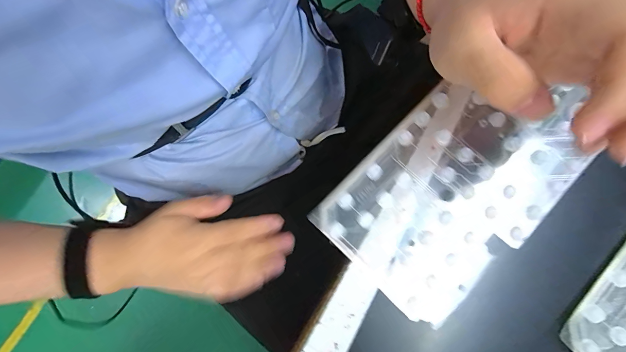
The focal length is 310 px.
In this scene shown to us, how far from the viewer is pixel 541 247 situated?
23.2 centimetres

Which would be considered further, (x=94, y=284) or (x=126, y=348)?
(x=126, y=348)

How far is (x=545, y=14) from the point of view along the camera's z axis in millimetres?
135

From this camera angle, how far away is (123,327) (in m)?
1.151

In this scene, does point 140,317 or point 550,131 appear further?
point 140,317

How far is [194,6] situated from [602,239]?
0.316 m

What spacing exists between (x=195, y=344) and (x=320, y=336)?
45.48 inches

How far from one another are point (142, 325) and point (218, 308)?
0.883 ft

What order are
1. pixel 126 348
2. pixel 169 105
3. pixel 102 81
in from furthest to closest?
1. pixel 126 348
2. pixel 169 105
3. pixel 102 81

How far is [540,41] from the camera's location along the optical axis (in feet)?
0.469

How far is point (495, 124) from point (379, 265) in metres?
0.130

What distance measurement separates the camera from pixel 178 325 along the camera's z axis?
1.189m

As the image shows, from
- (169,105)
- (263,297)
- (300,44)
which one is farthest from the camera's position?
(263,297)

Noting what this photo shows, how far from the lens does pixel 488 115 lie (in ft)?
0.712

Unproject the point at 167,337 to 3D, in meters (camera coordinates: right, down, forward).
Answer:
(-0.530, 0.596, 1.158)

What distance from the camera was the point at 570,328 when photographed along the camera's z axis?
0.610 ft

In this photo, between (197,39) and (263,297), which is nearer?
(197,39)

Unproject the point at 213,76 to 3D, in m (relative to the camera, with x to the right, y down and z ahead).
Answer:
(-0.073, -0.073, 0.236)

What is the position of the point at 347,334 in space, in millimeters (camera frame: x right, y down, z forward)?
(23, 102, 197)

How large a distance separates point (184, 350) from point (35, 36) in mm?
1240

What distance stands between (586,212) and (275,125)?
270 mm

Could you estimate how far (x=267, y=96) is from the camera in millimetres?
301

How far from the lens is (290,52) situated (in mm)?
316
